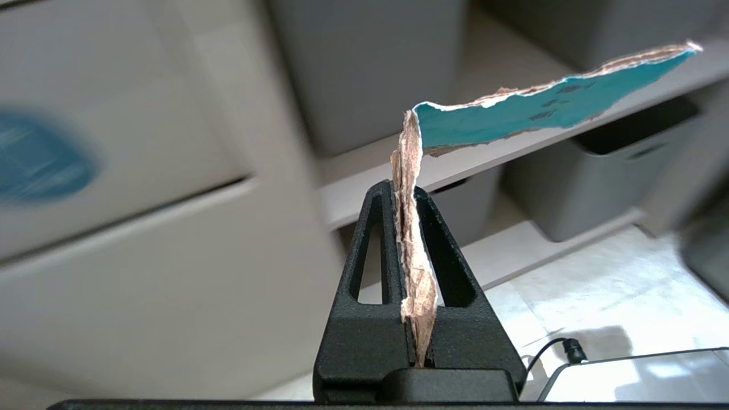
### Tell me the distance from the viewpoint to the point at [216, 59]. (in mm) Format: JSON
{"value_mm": 294}

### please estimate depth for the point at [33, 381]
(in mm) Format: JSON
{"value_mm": 474}

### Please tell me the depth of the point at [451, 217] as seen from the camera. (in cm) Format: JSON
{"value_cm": 78.9}

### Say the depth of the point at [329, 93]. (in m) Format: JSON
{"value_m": 0.488}

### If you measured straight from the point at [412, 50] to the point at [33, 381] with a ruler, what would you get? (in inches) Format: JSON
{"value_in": 25.8}

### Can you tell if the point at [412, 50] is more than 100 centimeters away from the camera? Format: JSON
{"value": false}

